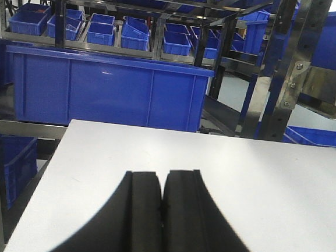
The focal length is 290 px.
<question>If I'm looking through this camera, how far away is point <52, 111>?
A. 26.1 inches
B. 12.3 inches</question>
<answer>A. 26.1 inches</answer>
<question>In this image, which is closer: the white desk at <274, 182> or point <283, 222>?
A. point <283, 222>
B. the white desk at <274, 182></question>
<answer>A. point <283, 222></answer>
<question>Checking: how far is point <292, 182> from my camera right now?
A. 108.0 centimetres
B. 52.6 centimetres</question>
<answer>B. 52.6 centimetres</answer>
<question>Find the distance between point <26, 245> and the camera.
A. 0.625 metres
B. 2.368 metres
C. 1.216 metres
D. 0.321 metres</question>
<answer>D. 0.321 metres</answer>
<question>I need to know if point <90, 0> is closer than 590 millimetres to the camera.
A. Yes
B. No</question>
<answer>B. No</answer>
